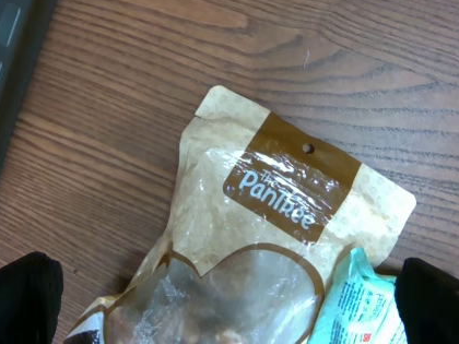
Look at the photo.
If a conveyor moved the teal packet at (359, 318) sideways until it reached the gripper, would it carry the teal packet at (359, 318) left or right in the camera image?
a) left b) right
a) left
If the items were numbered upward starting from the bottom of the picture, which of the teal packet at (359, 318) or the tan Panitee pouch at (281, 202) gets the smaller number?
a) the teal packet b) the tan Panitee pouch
a) the teal packet
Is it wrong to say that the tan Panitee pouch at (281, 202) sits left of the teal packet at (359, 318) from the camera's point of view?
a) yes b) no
b) no
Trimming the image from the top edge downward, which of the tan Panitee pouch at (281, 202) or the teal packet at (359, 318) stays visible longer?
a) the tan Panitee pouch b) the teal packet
b) the teal packet
